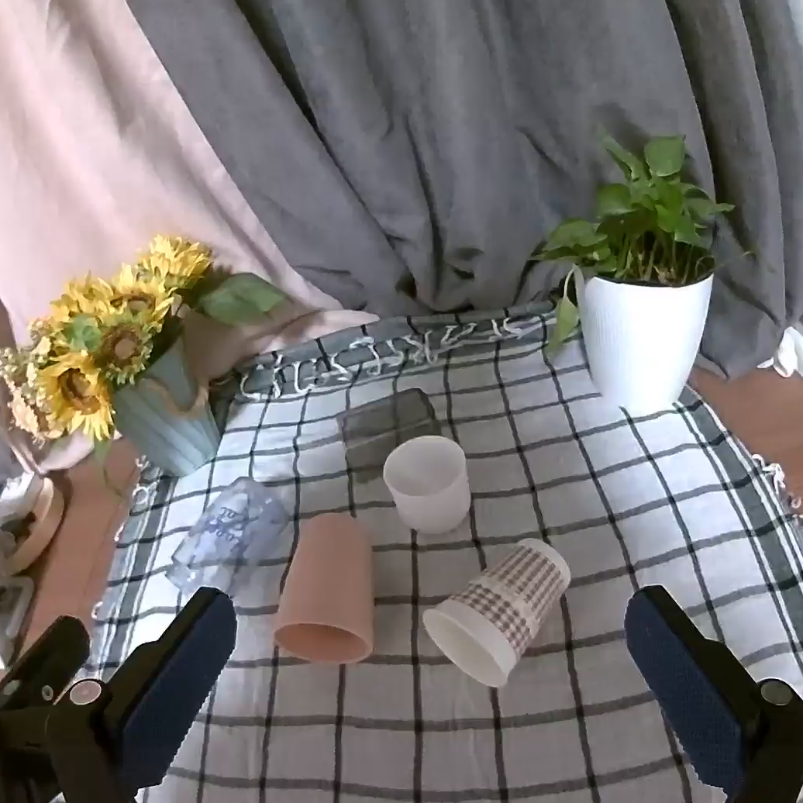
Sliding the sunflower pot located at 166,415 over to the pink cup located at 325,618 would move it in the image in this vertical direction: down.
Measured against the sunflower pot located at 166,415, the white cup located at 424,471 falls to the right in the image.
If the white plant pot located at 639,332 were picked up and set down at the pink cup located at 325,618, it would have traveled across the image to the left.
